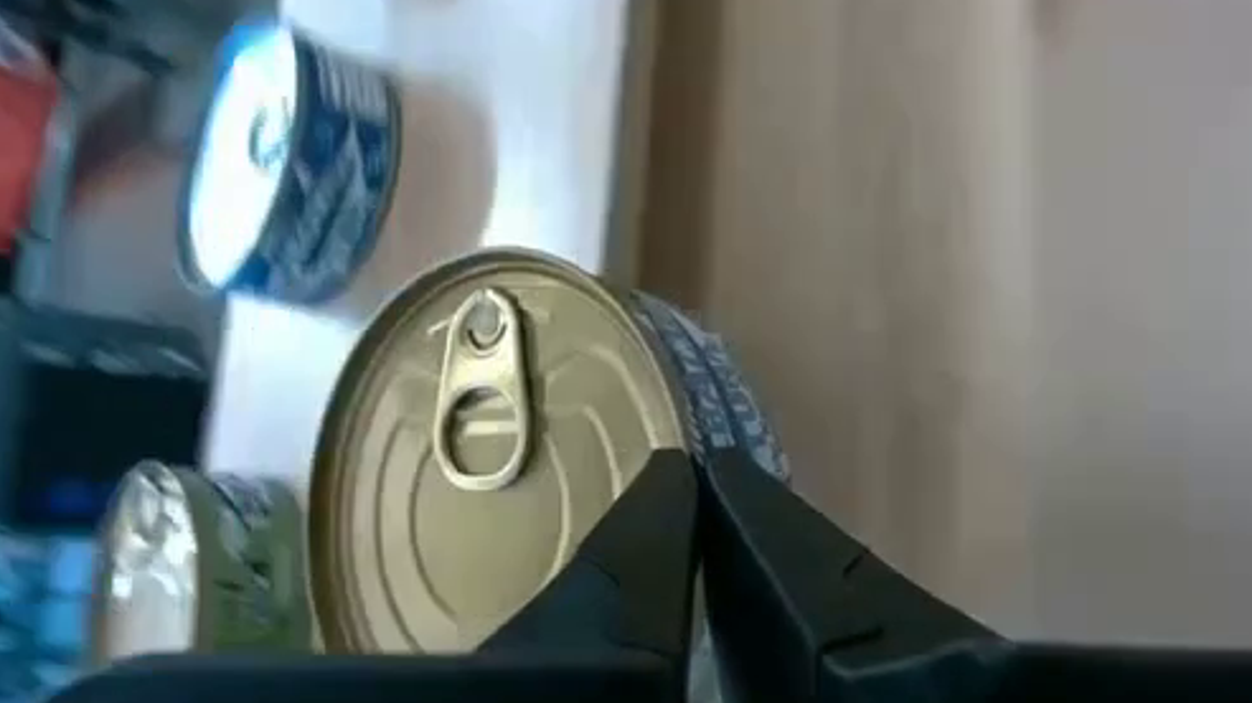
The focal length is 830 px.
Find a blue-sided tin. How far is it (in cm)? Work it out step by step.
Position in the image: (290, 183)
Endpoints: (260, 292), (327, 48)
Apparent span = √((327 - 260)² + (292 - 48)²) = 253 px
True span ≈ 7.3 cm
Distance = focal length · true span / apparent span = 830 · 7.3 / 253 = 23.9 cm
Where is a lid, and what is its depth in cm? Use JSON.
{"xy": [504, 412], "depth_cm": 13.2}
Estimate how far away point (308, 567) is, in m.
0.158
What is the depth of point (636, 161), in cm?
18.7
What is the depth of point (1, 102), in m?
3.519
